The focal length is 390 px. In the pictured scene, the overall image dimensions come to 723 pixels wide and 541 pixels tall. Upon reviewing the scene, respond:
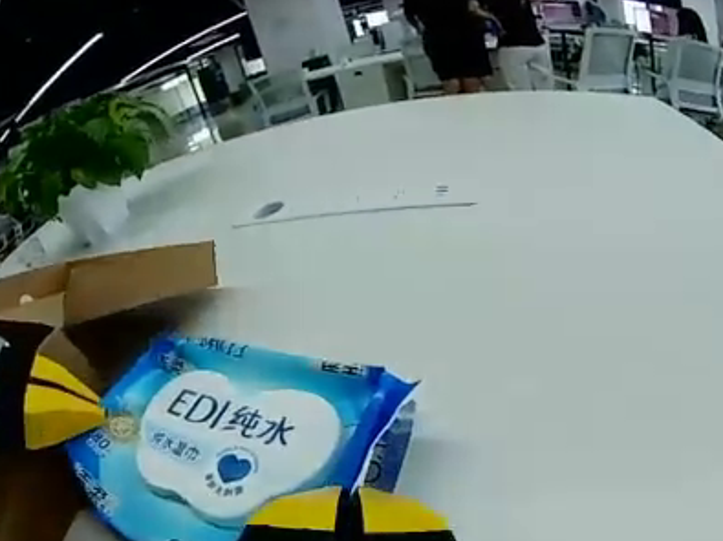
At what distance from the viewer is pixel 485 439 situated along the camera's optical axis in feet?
0.538

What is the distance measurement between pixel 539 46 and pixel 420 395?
2.655 metres

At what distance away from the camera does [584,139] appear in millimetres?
455

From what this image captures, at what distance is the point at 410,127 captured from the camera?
663 millimetres

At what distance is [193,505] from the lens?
12.8cm

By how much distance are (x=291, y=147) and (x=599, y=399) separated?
718 millimetres

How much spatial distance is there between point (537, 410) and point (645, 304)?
4.44 inches

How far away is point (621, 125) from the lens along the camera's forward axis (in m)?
0.490

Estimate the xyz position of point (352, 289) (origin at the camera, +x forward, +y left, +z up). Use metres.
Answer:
(0.293, 0.007, -0.015)

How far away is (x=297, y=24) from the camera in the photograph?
4541 mm

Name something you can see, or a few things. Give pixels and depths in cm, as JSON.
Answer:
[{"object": "pack", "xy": [231, 439], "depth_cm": 15.4}, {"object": "potted plant", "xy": [83, 147], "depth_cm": 54.1}, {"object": "box", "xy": [105, 284], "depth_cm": 21.4}]

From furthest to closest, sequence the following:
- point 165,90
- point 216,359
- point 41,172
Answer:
point 165,90 → point 41,172 → point 216,359

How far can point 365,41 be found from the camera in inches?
184.43

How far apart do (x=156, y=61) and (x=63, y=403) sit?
6.662m

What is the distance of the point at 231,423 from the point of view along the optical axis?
16.2 cm

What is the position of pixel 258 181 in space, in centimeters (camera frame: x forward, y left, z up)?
(60.6, 16.5, 14.7)

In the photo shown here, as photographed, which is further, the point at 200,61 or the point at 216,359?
the point at 200,61

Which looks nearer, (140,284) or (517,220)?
(140,284)
